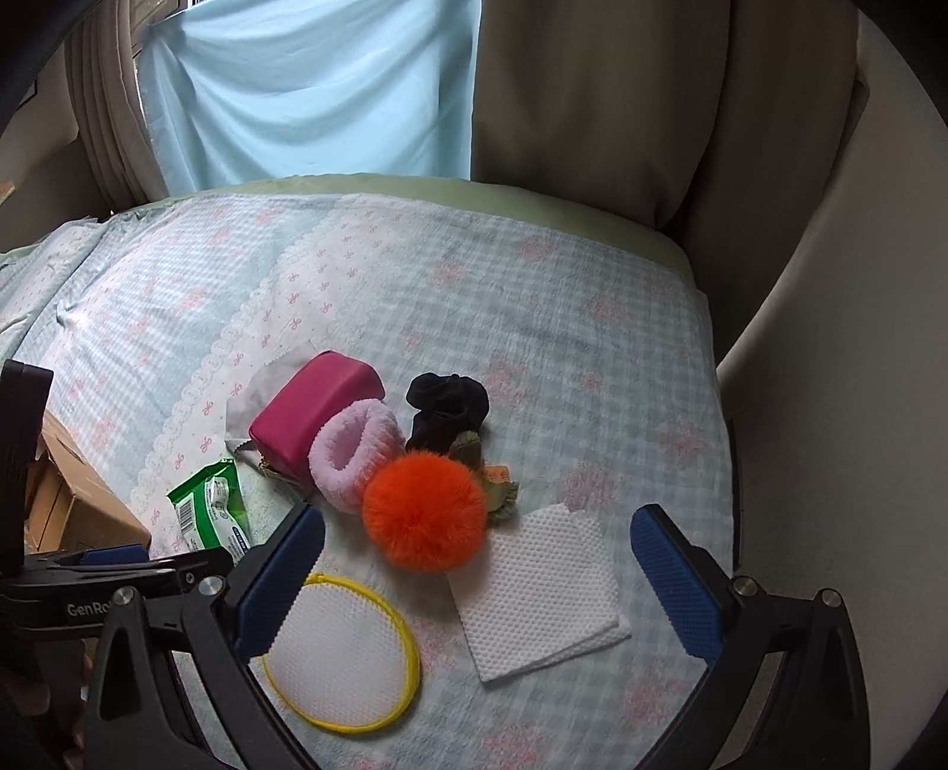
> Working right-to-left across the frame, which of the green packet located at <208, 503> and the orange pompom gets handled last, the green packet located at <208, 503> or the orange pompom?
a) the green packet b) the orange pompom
a)
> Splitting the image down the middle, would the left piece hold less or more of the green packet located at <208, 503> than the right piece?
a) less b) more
b)
